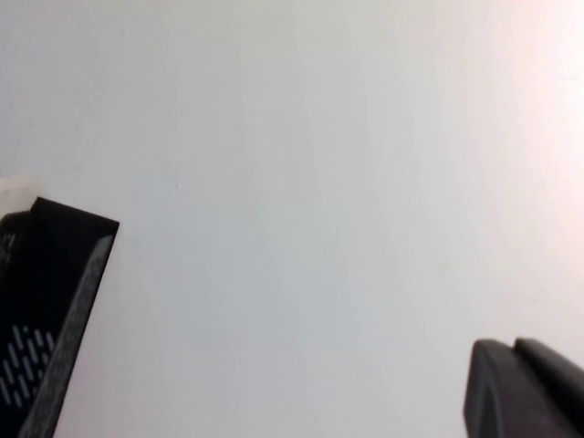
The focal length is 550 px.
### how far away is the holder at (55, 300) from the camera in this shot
22.3 inches.

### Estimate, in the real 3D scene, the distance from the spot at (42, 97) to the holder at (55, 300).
8.1 inches.

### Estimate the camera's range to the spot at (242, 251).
23.4 inches.

